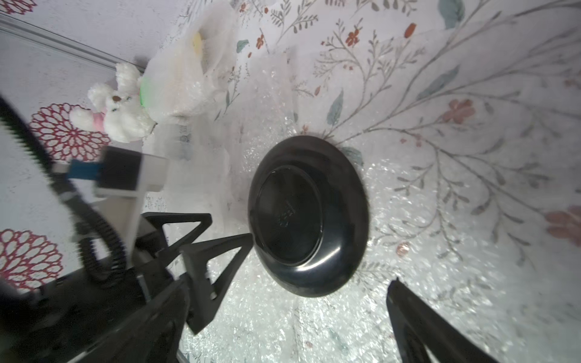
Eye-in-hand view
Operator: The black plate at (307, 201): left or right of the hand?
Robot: right
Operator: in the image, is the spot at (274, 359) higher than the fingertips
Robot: no
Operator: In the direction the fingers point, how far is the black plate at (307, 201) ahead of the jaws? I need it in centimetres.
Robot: 9.8
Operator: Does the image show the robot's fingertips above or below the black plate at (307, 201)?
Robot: below
